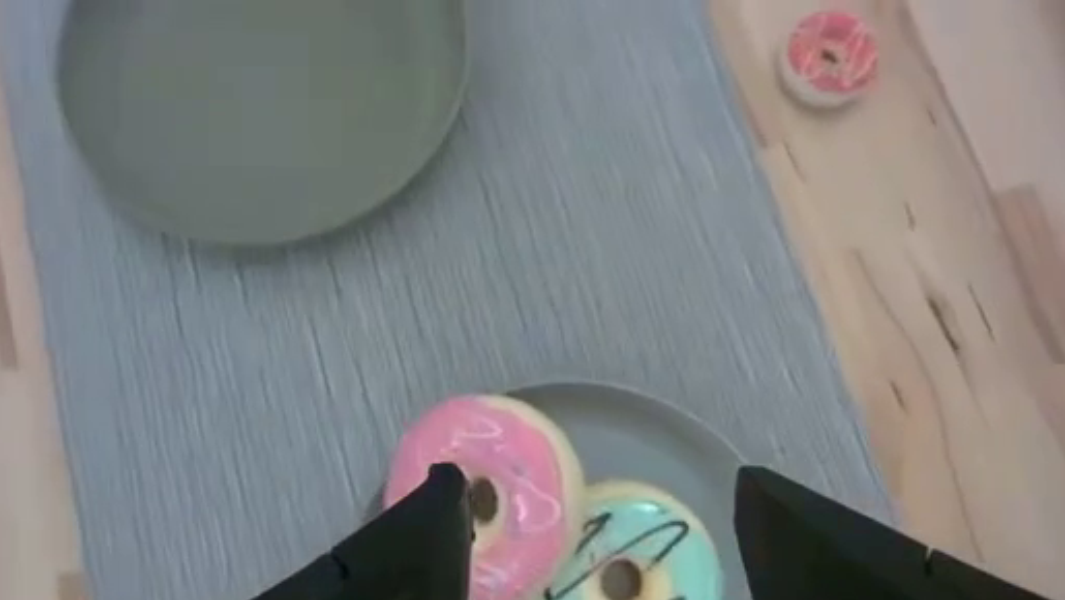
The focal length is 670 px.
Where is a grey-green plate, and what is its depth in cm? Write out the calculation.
Location: (261, 110)
Opposite edges: (69, 123), (449, 123)
Size in pixels = 449 - 69 = 380 px
Real size ~ 17.4 cm
Depth = focal length * real size / size in pixels = 670 * 17.4 / 380 = 30.7 cm
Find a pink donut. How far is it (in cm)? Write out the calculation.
Location: (482, 433)
Opposite edges: (426, 412), (556, 568)
Size in pixels = sqrt((556 - 426)**2 + (568 - 412)**2) = 203 px
Real size ~ 7.9 cm
Depth = focal length * real size / size in pixels = 670 * 7.9 / 203 = 26.1 cm
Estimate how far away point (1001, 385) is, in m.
0.322
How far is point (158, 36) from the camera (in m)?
0.328
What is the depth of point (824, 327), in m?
0.324
